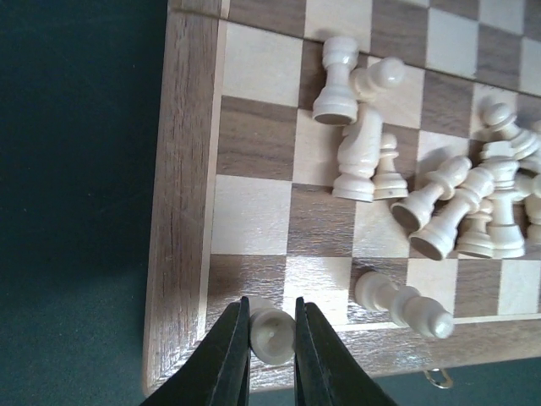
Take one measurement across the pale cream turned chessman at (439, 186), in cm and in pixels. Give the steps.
Physical size ~ 4.3 cm
Edges: (399, 223), (469, 160)
Apparent size = sqrt((469 - 399)**2 + (223 - 160)**2) = 94 px
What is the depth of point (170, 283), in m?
0.120
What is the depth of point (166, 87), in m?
0.117
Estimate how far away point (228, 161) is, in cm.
12.5
